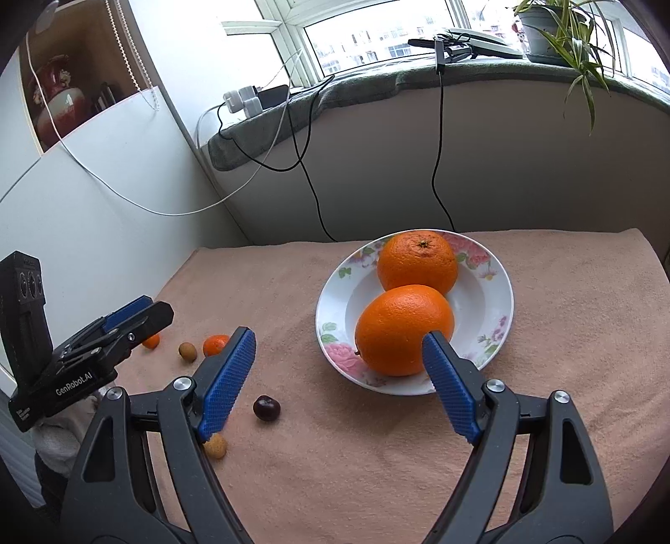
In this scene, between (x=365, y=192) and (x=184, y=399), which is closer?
(x=184, y=399)

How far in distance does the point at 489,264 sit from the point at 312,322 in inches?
7.47

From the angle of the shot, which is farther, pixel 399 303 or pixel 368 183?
pixel 368 183

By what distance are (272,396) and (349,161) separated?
0.365 metres

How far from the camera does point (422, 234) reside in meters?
0.223

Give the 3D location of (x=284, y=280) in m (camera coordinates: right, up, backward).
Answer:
(-0.069, -0.021, -0.339)

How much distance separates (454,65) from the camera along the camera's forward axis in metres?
0.249

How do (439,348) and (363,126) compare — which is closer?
(439,348)

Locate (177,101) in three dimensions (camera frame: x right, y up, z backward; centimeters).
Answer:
(-36.4, 37.5, -41.9)

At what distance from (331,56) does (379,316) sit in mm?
1211

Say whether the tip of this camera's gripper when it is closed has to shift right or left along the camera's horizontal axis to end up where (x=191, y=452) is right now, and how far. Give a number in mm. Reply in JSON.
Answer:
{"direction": "left", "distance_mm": 37}

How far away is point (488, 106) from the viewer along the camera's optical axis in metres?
0.271

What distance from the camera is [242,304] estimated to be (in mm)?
335

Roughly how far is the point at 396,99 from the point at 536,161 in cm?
24.2

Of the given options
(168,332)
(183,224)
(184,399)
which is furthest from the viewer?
(183,224)

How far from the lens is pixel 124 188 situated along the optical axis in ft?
1.160

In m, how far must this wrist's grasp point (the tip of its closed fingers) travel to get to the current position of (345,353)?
0.087

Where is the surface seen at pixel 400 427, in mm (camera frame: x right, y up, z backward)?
(49, -125, -165)

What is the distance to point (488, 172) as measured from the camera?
13.45 inches

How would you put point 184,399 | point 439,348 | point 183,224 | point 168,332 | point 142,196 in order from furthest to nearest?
point 183,224 > point 142,196 > point 168,332 > point 439,348 > point 184,399

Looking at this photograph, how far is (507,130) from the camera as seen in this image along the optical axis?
0.283 m

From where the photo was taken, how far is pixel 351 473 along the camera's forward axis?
14.6 cm

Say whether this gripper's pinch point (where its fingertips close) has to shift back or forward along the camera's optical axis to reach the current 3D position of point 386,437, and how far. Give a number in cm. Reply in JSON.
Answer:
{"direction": "forward", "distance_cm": 3.3}

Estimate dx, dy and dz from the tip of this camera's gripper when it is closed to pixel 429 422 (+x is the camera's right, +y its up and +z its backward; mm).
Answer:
(69, -83, -30)

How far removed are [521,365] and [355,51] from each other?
1231 mm

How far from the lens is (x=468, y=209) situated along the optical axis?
15.70 inches

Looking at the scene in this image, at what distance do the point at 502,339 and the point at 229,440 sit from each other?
0.844ft
